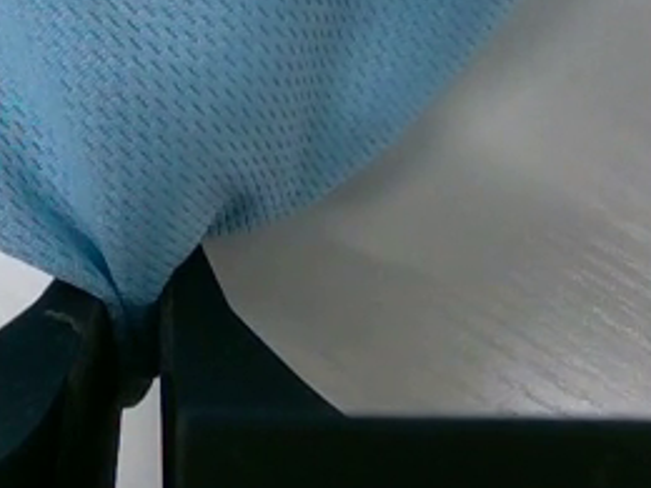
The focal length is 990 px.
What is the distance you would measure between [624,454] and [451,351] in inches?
4.77

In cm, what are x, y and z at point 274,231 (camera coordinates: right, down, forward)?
(-0.8, -0.2, 15.0)

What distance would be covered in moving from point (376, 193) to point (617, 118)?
0.035m

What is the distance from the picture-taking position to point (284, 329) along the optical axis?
0.156m

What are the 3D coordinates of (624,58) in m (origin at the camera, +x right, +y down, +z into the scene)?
(0.040, -0.025, 0.137)

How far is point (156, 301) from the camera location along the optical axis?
11.6 centimetres

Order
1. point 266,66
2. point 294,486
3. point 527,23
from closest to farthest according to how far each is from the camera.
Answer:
point 294,486 → point 266,66 → point 527,23

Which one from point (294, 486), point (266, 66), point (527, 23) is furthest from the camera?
point (527, 23)

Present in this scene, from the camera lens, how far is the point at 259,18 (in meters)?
0.113

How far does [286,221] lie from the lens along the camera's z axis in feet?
0.488

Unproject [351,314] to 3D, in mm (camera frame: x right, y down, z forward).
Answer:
(4, 10, 155)

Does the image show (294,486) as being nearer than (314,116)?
Yes

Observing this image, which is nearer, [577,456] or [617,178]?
[577,456]

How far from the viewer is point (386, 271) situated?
0.497 ft

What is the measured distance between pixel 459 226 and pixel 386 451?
11.5 centimetres

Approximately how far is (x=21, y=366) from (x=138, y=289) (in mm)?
29

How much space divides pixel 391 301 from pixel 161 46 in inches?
2.34

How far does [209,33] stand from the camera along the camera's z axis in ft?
0.368

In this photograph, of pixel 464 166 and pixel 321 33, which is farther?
pixel 464 166

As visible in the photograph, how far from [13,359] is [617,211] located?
9.1cm

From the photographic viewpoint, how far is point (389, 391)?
0.525ft

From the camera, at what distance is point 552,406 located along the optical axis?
159 mm

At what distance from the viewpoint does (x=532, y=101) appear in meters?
0.140
